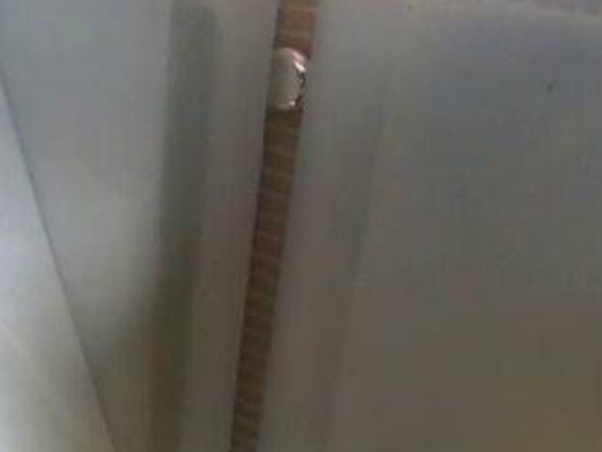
Operator: Measure the straight-line distance from the point at (x=404, y=389) to the point at (x=19, y=299). Answer in cm. Answer in JSON.
Robot: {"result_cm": 4.6}
Operator: How far does the point at (x=147, y=436) lie from the point of view of this shot? Answer in cm. Answer in JSON.
Robot: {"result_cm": 8.7}
Operator: What distance separates the point at (x=147, y=436) from the point at (x=530, y=312)? Answer in cm. Answer in JSON.
Robot: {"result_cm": 4.8}
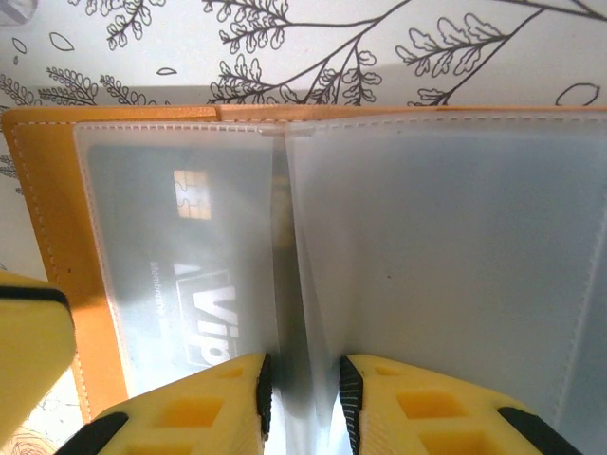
Operator: Measure the straight-line distance from the point at (x=425, y=104) to the point at (x=535, y=237). Answer in cm. Answer in JSON.
Robot: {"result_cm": 3.4}
Operator: How far does the point at (x=425, y=104) lie from the point of view of this shot? Answer in cm. Answer in JSON.
Robot: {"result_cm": 7.1}
Operator: What distance separates the point at (x=258, y=262) from the point at (x=310, y=428)? Answer in cm. Answer in JSON.
Robot: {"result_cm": 5.2}
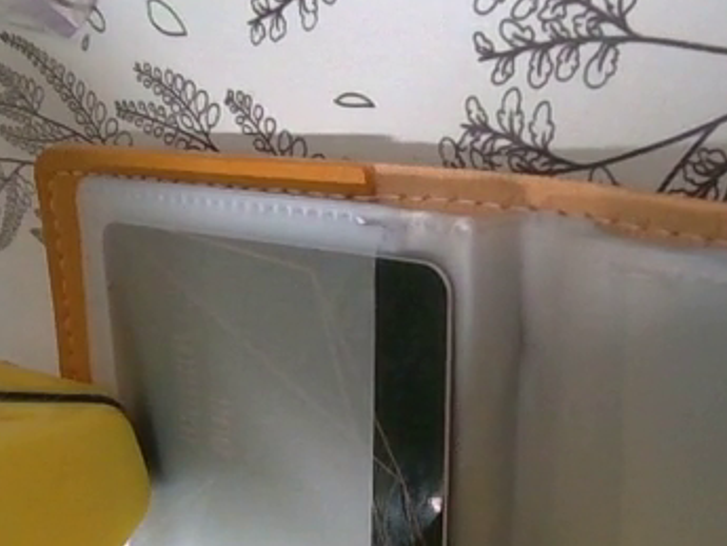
Operator: Measure the straight-line distance from the point at (x=618, y=382) to the point at (x=245, y=498). Answer in cm. Answer in JSON.
Robot: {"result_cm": 5.7}
Operator: How far does the point at (x=245, y=498) lie from the point of view of this shot? Answer in cm. Answer in JSON.
Robot: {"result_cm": 11.1}
Operator: What distance separates the point at (x=582, y=190) from the point at (x=538, y=353)? Answer in cm. Answer in JSON.
Robot: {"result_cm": 1.8}
